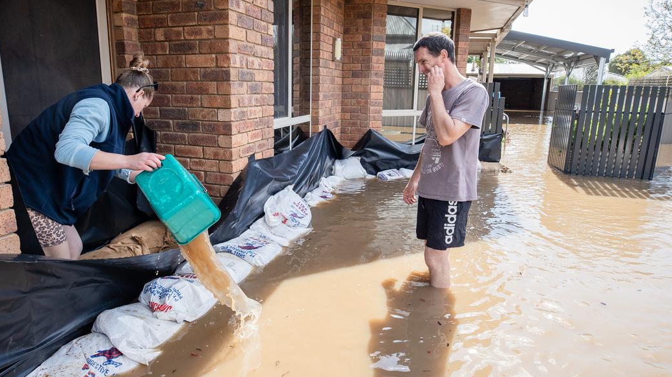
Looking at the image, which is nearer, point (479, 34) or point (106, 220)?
point (106, 220)

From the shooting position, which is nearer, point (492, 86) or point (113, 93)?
point (113, 93)

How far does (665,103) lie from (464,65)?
373 cm

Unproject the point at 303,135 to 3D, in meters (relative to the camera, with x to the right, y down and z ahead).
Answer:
(-0.50, -0.78, 6.66)

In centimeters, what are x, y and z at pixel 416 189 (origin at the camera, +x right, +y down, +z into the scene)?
(60, 1, 343)

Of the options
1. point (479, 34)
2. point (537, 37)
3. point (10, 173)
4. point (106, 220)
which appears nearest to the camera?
point (10, 173)

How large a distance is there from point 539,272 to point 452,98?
1711mm

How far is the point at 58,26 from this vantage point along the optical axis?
10.1 feet

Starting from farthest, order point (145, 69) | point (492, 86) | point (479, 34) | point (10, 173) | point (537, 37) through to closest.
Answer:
point (537, 37), point (479, 34), point (492, 86), point (145, 69), point (10, 173)

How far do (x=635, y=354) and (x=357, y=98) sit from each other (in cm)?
598

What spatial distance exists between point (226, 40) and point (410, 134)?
583 centimetres

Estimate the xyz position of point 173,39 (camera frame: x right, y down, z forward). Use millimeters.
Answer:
(-1393, -1276, 3749)

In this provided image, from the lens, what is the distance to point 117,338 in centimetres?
224

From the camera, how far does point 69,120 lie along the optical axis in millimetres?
2120

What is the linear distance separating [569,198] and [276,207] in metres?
4.13

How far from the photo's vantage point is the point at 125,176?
9.01ft

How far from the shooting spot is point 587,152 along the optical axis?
7724mm

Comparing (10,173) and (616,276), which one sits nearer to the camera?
(10,173)

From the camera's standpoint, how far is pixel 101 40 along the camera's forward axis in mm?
3516

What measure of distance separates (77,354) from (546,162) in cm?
903

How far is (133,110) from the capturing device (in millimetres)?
2457

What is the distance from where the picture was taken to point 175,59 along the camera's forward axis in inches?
150

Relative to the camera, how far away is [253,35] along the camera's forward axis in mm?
4090
